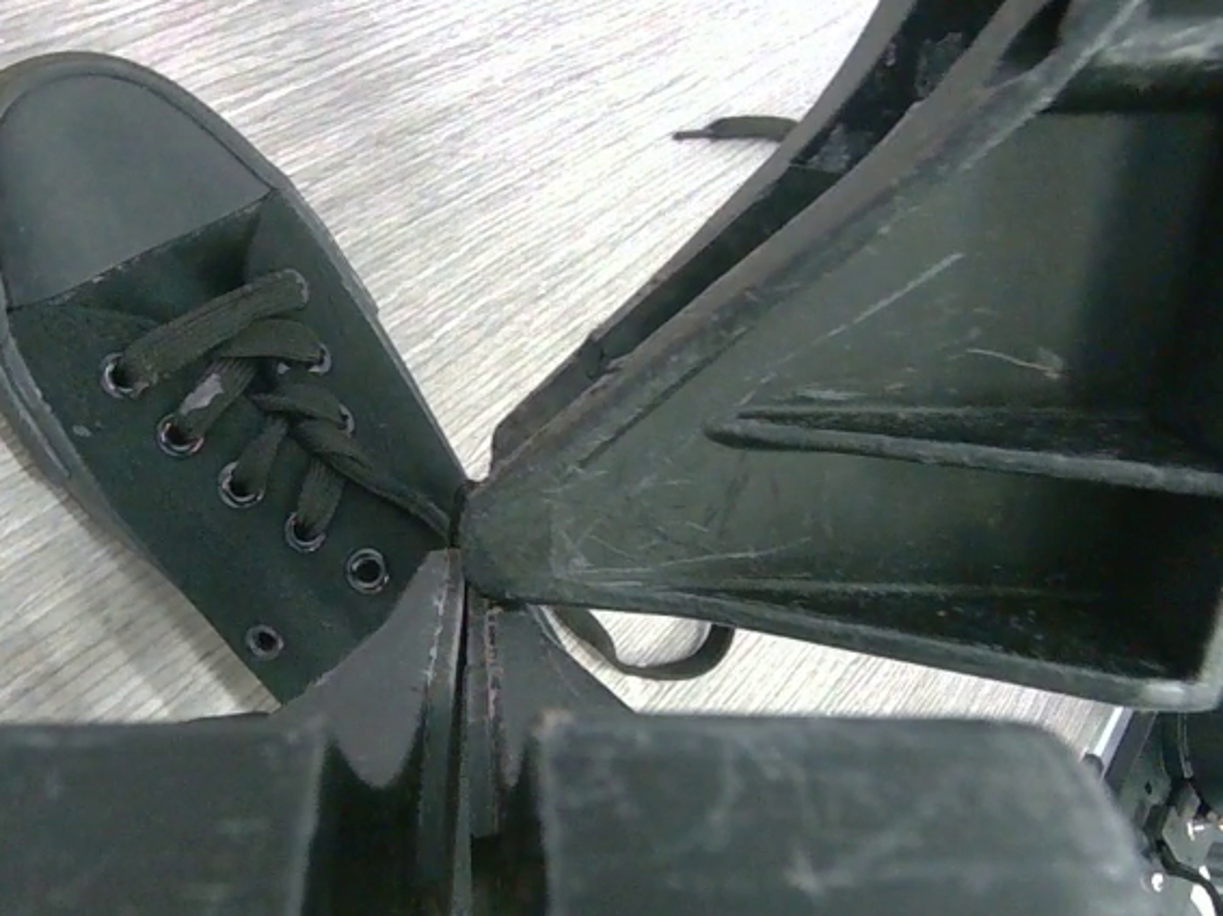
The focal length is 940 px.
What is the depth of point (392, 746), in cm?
7.5
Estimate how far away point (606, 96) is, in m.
0.340
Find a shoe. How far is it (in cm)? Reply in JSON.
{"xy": [193, 374], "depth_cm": 19.7}
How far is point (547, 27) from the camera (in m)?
0.332
